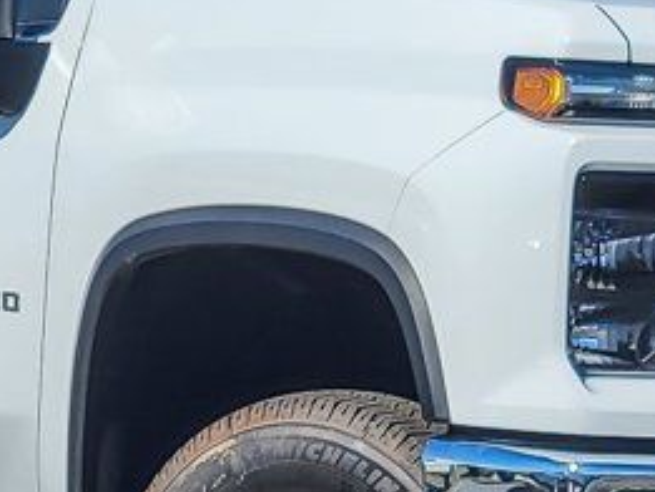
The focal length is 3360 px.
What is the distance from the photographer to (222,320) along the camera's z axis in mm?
5462

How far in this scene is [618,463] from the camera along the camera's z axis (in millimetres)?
4568

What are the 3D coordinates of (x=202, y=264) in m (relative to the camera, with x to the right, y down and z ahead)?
(-0.20, 0.03, 5.29)

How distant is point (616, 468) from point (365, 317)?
879mm

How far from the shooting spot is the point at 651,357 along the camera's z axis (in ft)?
15.3

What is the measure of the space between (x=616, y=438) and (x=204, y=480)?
2.62 ft

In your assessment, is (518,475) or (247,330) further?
(247,330)

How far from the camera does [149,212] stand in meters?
5.24

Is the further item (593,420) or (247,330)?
(247,330)

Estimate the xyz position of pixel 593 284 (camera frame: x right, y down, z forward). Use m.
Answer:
(0.37, 0.05, 4.68)

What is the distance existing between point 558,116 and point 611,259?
0.70 feet

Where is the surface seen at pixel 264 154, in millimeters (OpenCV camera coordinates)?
(-94, -137, 5017)

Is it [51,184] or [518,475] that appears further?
[51,184]

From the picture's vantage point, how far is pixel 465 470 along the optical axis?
4666mm

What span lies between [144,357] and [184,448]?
283 mm

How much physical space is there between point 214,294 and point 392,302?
61 centimetres

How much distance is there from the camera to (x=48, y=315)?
5.48 m

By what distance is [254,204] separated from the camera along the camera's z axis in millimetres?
5036

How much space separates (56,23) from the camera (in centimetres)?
561

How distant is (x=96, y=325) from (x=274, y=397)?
1.06 ft

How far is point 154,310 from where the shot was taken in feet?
17.7
